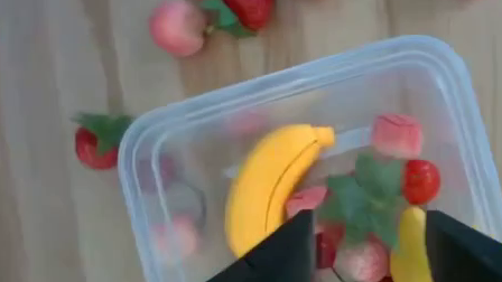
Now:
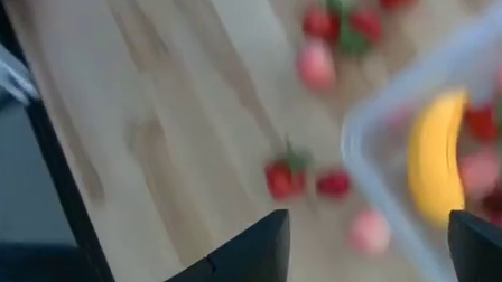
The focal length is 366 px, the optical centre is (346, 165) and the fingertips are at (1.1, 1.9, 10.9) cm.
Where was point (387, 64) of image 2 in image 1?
[265, 54]
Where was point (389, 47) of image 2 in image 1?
[280, 34]
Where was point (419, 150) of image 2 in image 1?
[249, 171]
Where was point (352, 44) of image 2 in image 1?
[223, 20]
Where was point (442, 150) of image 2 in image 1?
[272, 181]
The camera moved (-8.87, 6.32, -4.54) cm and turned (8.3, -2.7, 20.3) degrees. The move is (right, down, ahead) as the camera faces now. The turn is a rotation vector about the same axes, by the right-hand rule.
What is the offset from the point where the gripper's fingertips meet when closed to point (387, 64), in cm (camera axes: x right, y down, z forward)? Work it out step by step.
In image 1: (265, 54)
Lens distortion: small
Without the rotation = (265, 54) rotated by (-8.3, 2.7, -20.3) degrees = (261, 140)
Shift in x = 261 − 387 = -126 px
Pixels from centre = 261 − 346 = -85 px
Depth = (focal length × move right − pixels from centre × move ahead) ÷ shift = (366 × (-8.87) − (-85) × (-4.54)) ÷ (-126) = (-3246.42 − 385.9) ÷ (-126) = -3632.32 ÷ (-126) = 28.8 cm
Right of the camera = (x − centre x) × depth ÷ focal length = (387 − 346) × 28.8 ÷ 366 = 3.2 cm
Down from the camera = (y − centre y) × depth ÷ focal length = (64 − 165) × 28.8 ÷ 366 = -7.9 cm
Offset = (right, down, depth) − fingertips = (3.2, -7.9, 28.8) − (1.1, 1.9, 10.9) = (2.1, -9.8, 17.9) cm
Is that point where the fingertips would close? no
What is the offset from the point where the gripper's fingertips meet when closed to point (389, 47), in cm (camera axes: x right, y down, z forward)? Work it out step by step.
In image 1: (280, 34)
Lens distortion: small
Without the rotation = (280, 34) rotated by (-8.3, 2.7, -20.3) degrees = (269, 117)
Shift in x = 269 − 389 = -120 px
Pixels from centre = 269 − 346 = -77 px
Depth = (focal length × move right − pixels from centre × move ahead) ÷ shift = (366 × (-8.87) − (-77) × (-4.54)) ÷ (-120) = (-3246.42 − 349.58) ÷ (-120) = -3596 ÷ (-120) = 30.0 cm
Right of the camera = (x − centre x) × depth ÷ focal length = (389 − 346) × 30.0 ÷ 366 = 3.5 cm
Down from the camera = (y − centre y) × depth ÷ focal length = (47 − 165) × 30.0 ÷ 366 = -9.7 cm
Offset = (right, down, depth) − fingertips = (3.5, -9.7, 30.0) − (1.1, 1.9, 10.9) = (2.4, -11.6, 19.1) cm
Is that point where the fingertips would close? no
